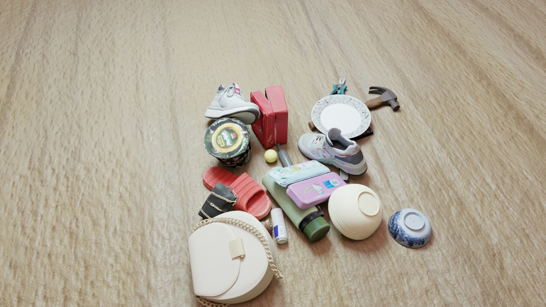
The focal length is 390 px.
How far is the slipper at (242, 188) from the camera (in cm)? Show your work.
Edge pixels: (209, 168), (268, 212)
Physical span parallel to the image plane: about 21.2 cm
Span in the image = sqrt((268 - 209)^2 + (212 - 168)^2) = 74 px
Distance from the camera = focal length * physical span / span in the image = 390 * 21.2 / 74 = 111.7 cm
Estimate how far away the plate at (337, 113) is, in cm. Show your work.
Edge pixels: (311, 116), (371, 116)
Physical span parallel to the image plane: about 19.4 cm
Span in the image = 371 - 311 = 60 px
Distance from the camera = focal length * physical span / span in the image = 390 * 19.4 / 60 = 126.1 cm
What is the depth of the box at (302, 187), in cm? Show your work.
Edge pixels: (267, 175), (345, 184)
Physical span parallel to the image plane: about 21.8 cm
Span in the image = sqrt((345 - 267)^2 + (184 - 175)^2) = 79 px
Distance from the camera = focal length * physical span / span in the image = 390 * 21.8 / 79 = 107.6 cm
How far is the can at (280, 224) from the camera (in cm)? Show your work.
Edge pixels: (274, 208), (282, 244)
Physical span parallel to the image plane: about 9.9 cm
Span in the image = sqrt((282 - 274)^2 + (244 - 208)^2) = 37 px
Distance from the camera = focal length * physical span / span in the image = 390 * 9.9 / 37 = 104.4 cm
